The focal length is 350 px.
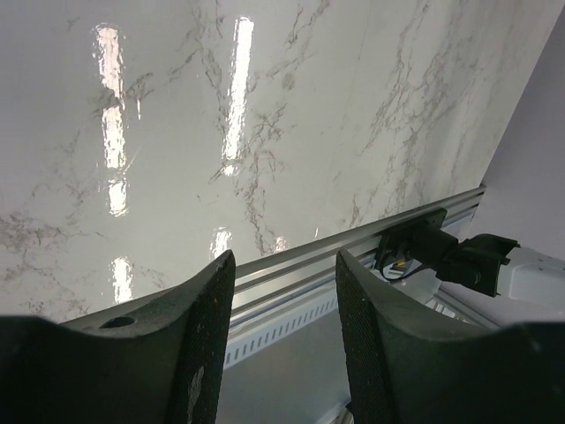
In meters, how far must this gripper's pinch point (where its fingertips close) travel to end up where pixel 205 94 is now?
0.13

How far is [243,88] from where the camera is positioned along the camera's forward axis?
0.793ft

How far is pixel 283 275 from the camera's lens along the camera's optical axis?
1.253 ft

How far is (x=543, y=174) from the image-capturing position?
68.3cm

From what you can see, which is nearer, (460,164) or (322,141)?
(322,141)

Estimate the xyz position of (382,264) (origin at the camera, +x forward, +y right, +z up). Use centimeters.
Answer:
(52.8, 14.5, -7.7)

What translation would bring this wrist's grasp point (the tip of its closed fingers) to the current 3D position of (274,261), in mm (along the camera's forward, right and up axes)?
(213, -12, -31)

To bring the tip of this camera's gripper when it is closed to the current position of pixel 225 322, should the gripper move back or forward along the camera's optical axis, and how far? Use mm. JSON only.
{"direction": "back", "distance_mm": 25}

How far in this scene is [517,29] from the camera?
1.641 feet

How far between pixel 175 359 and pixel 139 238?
0.19 metres

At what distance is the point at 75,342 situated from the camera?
1.64 inches

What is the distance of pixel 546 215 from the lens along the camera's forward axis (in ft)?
2.28

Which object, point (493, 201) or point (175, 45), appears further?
point (493, 201)

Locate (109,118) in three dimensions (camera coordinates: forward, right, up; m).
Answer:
(0.193, -0.101, 0.054)

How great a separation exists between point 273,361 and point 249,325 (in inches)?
4.33

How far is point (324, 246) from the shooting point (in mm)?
414

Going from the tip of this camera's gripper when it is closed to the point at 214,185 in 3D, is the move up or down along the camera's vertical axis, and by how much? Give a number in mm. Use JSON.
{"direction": "up", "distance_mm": 41}

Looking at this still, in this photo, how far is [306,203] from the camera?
0.35 m

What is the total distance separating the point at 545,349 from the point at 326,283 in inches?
16.85

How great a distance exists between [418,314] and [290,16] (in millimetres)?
228

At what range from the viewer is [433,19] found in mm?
354

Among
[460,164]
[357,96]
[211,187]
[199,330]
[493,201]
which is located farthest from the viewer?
[493,201]

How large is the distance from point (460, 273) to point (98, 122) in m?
0.48

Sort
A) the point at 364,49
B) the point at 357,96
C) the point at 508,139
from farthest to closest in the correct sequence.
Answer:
the point at 508,139, the point at 357,96, the point at 364,49

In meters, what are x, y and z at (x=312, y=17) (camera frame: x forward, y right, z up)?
(0.253, 0.018, 0.145)

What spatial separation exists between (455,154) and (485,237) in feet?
0.47

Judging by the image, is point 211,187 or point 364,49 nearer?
point 211,187
